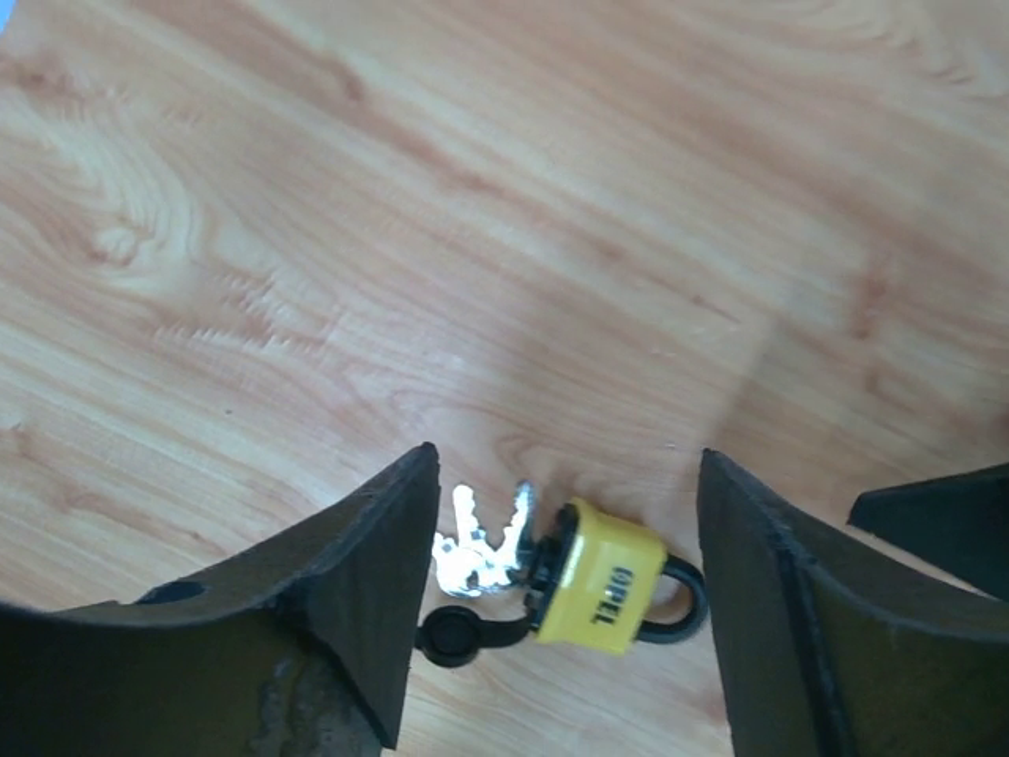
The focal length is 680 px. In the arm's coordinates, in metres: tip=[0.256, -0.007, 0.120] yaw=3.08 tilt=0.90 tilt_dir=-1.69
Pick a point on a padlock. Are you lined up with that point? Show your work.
Padlock: pixel (601, 559)
Where the gripper would land if lowered vertically: (545, 432)
Offset right in the image: about 0.019 m
Offset up in the image: about -0.041 m
Image right, in the arm's axes = (cos(yaw), sin(yaw)) = (cos(3.08), sin(3.08)) = (-0.998, 0.062)
Image up, in the arm's axes = (-sin(yaw), cos(yaw)) = (-0.062, -0.998)
Move = offset right * image right + offset up * image up = 0.019 * (-0.998, 0.062) + (-0.041) * (-0.062, -0.998) = (-0.016, 0.042) m
Target = tip + move = (0.256, -0.007) + (-0.016, 0.042) = (0.240, 0.035) m
Length of the move = sqrt((-0.016)^2 + 0.042^2) = 0.045 m
Lined up (within 0.02 m)? 0.045 >= 0.02, so no
